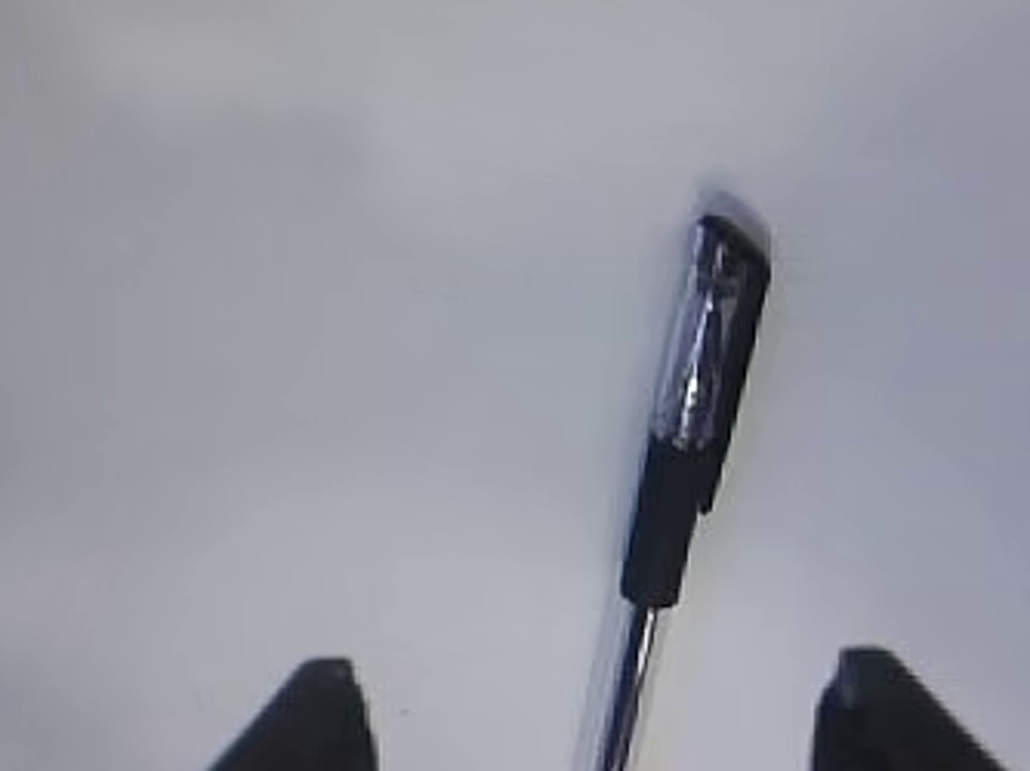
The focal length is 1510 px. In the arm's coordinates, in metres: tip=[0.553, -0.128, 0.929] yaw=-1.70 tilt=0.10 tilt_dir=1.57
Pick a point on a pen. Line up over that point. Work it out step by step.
Pen: at (716, 316)
Where the gripper would land: (646, 184)
Gap right in the picture ≈ 0.012 m
Gap up in the picture ≈ -0.019 m
Picture right, in the arm's axes = (cos(yaw), sin(yaw)) = (cos(-1.70), sin(-1.70)) = (-0.129, -0.992)
Picture up, in the arm's axes = (-sin(yaw), cos(yaw)) = (0.992, -0.129)
Move = gap right * picture right + gap up * picture up = 0.012 * (-0.129, -0.992) + (-0.019) * (0.992, -0.129) = (-0.020, -0.009) m
New position = tip + move = (0.553, -0.128) + (-0.020, -0.009) = (0.533, -0.137) m
Length of the move = sqrt((-0.020)^2 + (-0.009)^2) = 0.022 m
Already lined up (within 0.02 m)? 0.022 >= 0.02, so no
